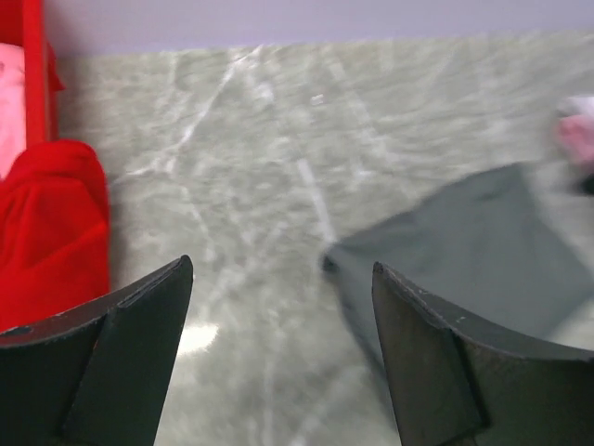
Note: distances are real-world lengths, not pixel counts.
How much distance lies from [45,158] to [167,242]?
0.12m

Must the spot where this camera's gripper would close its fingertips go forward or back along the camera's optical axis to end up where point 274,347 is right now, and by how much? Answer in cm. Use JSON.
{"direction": "forward", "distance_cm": 18.5}

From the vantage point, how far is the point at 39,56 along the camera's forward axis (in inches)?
11.86

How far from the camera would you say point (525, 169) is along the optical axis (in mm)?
454

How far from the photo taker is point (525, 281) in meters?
0.40

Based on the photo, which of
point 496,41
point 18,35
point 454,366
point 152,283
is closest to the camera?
point 454,366

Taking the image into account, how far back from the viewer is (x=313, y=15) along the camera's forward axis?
1.440ft

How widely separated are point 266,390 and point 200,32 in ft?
1.30

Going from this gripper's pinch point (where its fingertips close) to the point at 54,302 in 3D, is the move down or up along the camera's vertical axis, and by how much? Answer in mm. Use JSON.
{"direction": "down", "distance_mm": 34}

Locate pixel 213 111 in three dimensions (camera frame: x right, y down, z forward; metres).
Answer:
(-0.093, -0.128, 0.409)

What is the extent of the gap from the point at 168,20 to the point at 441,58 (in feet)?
1.17

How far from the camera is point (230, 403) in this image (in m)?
0.31

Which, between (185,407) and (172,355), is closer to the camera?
(172,355)

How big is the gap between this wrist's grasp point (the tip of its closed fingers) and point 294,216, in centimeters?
23.4

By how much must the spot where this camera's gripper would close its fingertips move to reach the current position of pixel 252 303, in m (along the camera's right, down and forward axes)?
(-0.035, 0.056, 0.195)

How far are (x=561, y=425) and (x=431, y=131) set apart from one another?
0.45m

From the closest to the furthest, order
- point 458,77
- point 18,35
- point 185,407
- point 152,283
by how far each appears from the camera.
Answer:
point 152,283 < point 185,407 < point 18,35 < point 458,77

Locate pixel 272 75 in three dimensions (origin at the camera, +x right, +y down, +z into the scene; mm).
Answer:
(-28, -181, 440)

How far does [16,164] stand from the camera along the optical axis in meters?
0.26

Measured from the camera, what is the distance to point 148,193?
36.4 cm

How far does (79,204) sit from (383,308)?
0.25 metres

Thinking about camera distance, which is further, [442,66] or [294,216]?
[442,66]

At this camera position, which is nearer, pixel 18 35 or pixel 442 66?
pixel 18 35

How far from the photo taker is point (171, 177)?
374mm

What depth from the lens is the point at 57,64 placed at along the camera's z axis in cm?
40.0

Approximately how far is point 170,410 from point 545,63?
65.5 cm

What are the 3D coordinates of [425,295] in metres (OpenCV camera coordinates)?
(0.038, 0.021, 0.106)
